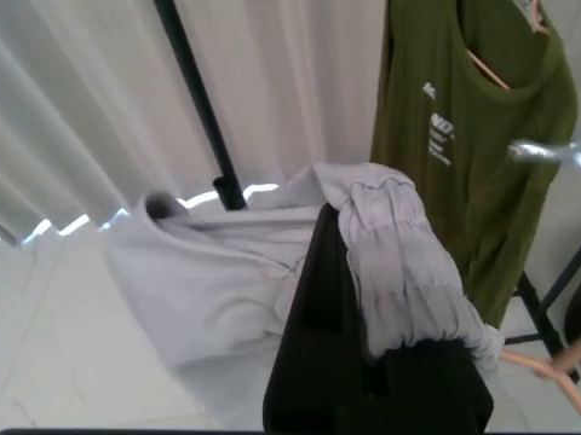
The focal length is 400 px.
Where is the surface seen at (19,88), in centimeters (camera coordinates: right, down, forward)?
(-78.3, -37.5, 119.0)

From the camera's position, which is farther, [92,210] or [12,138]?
[92,210]

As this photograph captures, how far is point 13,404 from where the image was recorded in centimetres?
123.6

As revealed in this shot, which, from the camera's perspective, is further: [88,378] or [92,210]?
[92,210]

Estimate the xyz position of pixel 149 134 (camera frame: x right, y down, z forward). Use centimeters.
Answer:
(-47.4, -28.1, 136.7)

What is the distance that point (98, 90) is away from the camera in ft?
4.041

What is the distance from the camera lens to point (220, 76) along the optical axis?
1.239 meters

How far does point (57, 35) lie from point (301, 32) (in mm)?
661

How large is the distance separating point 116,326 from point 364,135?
107.9 cm

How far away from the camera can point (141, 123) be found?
4.377 ft

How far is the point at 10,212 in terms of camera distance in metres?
1.570

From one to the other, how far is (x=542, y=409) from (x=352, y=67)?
1097 millimetres

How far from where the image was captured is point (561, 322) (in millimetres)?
1084

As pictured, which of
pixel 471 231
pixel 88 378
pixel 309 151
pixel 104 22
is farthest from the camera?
pixel 309 151

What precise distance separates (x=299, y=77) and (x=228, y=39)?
0.241 metres

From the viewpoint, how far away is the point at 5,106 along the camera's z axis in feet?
4.018

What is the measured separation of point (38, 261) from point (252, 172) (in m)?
0.892

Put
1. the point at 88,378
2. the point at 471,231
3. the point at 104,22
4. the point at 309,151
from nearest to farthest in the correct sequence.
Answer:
the point at 471,231 < the point at 104,22 < the point at 88,378 < the point at 309,151

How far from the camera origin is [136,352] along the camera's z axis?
4.205 feet

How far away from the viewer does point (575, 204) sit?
4.412 feet

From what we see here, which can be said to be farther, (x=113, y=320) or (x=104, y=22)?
(x=113, y=320)

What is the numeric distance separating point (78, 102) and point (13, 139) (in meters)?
0.265

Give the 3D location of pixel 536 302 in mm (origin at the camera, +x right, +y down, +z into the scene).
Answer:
(734, 255, 1116)
